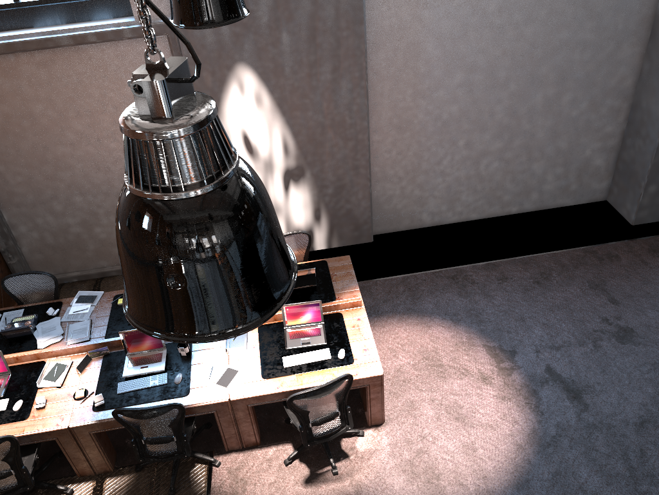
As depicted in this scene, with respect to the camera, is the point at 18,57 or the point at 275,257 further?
the point at 18,57

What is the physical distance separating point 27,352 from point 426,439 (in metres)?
3.88

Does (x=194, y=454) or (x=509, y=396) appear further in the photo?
(x=509, y=396)

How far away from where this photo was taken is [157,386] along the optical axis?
5.12 metres

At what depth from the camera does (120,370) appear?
530 centimetres

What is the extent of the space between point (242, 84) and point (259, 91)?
0.65ft

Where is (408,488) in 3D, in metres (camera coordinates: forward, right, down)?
(4.96, 0.69, 2.09)

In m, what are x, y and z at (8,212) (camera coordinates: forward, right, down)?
(6.92, -3.90, -0.43)

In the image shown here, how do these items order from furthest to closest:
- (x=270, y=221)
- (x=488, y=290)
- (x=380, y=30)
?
1. (x=488, y=290)
2. (x=380, y=30)
3. (x=270, y=221)

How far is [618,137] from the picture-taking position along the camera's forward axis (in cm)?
759

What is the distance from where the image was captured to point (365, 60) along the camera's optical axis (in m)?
6.12

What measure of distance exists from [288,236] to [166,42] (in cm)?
242

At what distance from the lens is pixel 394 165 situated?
289 inches

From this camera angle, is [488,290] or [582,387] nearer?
[582,387]

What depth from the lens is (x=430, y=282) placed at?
705 centimetres

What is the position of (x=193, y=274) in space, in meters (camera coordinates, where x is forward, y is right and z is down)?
(1.23, -0.29, 0.06)

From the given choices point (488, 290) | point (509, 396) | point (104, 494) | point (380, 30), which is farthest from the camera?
point (488, 290)

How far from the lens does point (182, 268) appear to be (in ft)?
4.01

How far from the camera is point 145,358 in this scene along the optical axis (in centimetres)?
534

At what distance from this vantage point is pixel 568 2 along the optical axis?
6.41 metres

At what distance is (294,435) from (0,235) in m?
4.47

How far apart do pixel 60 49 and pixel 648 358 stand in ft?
22.5

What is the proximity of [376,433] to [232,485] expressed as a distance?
1.39 meters
